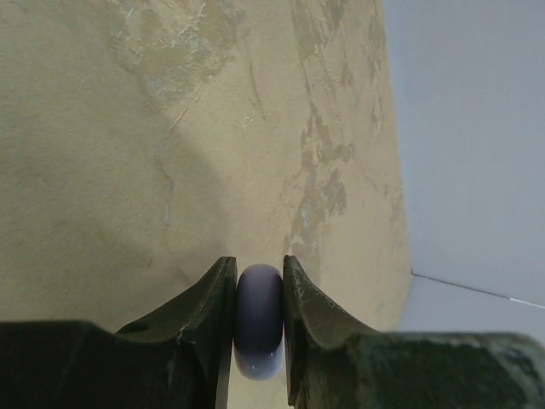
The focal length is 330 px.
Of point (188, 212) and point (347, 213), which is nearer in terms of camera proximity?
point (188, 212)

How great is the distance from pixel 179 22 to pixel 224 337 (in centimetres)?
13.0

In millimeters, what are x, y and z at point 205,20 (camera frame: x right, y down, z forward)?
(-34, -88, 155)

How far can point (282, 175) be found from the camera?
23.3 cm

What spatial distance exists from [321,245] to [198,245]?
0.159m

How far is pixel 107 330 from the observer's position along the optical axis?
13.8 centimetres

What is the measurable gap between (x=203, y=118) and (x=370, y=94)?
24.9 cm

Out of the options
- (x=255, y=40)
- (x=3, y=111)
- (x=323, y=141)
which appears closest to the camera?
(x=3, y=111)

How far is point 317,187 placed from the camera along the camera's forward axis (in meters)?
0.283

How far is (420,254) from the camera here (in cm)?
74.3

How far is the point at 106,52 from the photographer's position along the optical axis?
0.392 ft

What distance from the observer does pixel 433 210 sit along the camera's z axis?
61.0cm

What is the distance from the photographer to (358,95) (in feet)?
1.084

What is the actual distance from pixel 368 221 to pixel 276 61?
0.268 meters

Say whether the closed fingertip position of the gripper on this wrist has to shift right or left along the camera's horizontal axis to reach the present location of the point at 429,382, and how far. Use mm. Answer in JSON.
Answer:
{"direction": "right", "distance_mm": 22}

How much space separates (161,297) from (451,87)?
1.381 feet

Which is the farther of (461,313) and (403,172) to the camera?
(461,313)

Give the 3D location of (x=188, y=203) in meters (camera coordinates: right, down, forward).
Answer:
(-0.044, -0.002, 0.164)

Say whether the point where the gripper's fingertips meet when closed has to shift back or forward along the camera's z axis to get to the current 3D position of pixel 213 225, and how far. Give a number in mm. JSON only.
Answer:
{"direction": "forward", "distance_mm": 34}

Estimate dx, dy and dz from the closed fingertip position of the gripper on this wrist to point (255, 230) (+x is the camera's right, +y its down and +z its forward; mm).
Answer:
(-6, -10, 69)

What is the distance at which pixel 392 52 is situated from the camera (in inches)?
15.69

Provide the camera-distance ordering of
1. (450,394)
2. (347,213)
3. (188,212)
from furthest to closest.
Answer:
1. (347,213)
2. (188,212)
3. (450,394)

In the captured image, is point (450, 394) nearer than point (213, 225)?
Yes

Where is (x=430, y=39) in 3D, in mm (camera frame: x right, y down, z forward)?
(177, -193, 378)

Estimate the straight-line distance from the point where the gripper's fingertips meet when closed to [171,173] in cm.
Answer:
5.7

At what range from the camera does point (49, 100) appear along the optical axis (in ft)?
0.351

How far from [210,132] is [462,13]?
0.332m
